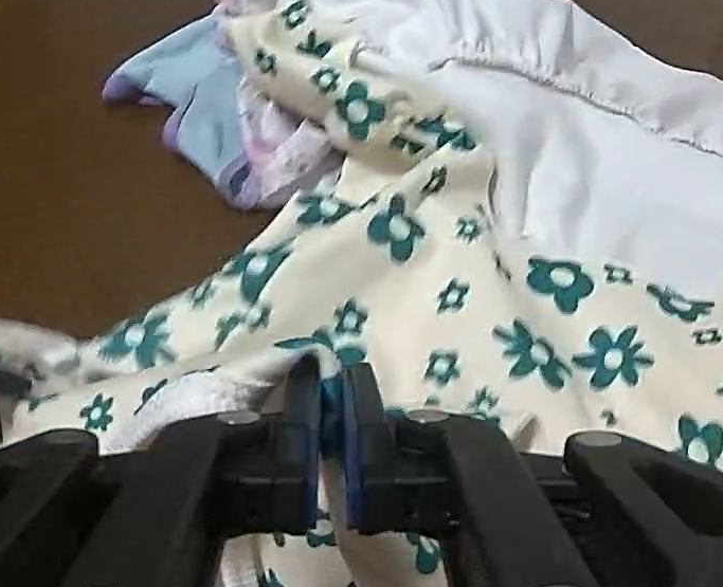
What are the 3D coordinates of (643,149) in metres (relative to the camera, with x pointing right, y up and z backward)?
(0.154, 0.076, -0.413)

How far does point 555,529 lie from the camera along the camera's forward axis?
73 mm

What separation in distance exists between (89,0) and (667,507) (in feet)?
2.198

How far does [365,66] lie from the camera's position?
38.5 cm

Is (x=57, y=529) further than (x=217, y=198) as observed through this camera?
No

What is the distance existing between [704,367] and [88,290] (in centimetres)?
30.0

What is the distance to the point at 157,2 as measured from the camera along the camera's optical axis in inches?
24.22

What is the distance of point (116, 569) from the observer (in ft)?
0.214

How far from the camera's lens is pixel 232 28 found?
16.75 inches

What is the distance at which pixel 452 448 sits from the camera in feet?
0.306

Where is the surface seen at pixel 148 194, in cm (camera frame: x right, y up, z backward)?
(-12.4, 5.7, -45.3)

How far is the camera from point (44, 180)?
463 millimetres

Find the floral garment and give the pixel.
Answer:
[546,309]

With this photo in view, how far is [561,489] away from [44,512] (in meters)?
0.055

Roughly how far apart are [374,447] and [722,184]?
0.366m

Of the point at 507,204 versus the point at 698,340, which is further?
the point at 507,204

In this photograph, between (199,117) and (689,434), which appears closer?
(689,434)

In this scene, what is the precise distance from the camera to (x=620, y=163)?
0.407 meters
